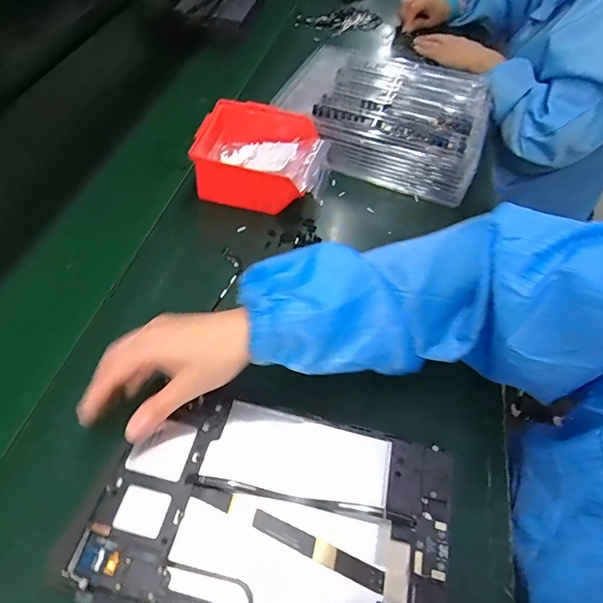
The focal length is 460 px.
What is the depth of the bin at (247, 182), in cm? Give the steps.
Edge pixels: (192, 163), (305, 190)
Physical size ≈ 14.3 cm
Size in pixels = √((305 - 192)² + (190 - 163)²) = 116 px
Distance = focal length · physical size / size in pixels = 460 · 14.3 / 116 = 56.7 cm
